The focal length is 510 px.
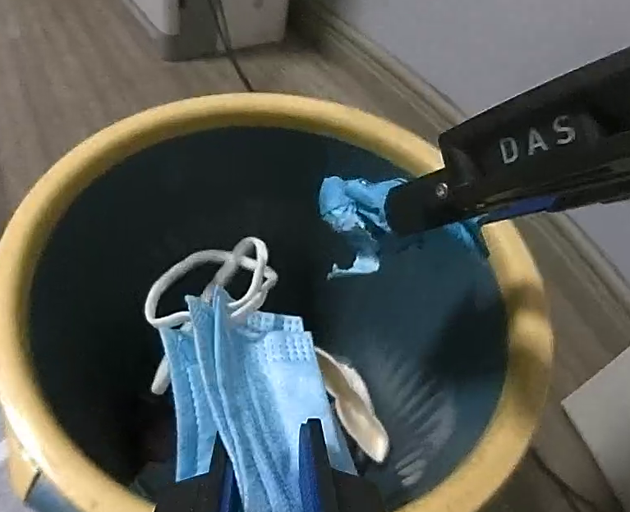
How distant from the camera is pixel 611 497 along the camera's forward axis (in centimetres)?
42.9

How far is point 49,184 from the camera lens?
0.225 m

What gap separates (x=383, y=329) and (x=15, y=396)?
266mm

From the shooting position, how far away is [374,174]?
0.999 ft

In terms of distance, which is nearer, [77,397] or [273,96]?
[77,397]

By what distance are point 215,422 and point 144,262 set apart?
20.9 centimetres

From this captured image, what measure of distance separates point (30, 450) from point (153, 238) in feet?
0.575

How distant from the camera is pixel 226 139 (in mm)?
294

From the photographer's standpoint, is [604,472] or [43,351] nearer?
[43,351]

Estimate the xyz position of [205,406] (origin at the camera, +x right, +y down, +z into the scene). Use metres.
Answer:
(-0.028, 0.038, 0.123)

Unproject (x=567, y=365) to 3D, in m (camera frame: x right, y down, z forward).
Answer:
(0.300, 0.120, 0.532)

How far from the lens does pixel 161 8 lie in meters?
0.731

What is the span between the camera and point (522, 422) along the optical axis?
0.609 ft

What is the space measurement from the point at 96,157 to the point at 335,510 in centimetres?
22.5

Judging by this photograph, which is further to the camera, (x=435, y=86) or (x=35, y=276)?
(x=435, y=86)

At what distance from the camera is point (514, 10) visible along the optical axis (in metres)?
0.534

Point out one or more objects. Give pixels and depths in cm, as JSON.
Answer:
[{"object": "crumpled blue glove", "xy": [355, 222], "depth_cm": 19.8}, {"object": "blue mask", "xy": [252, 407], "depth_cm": 12.3}, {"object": "bin", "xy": [10, 300], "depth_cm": 18.2}]

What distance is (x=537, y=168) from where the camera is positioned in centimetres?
9.6
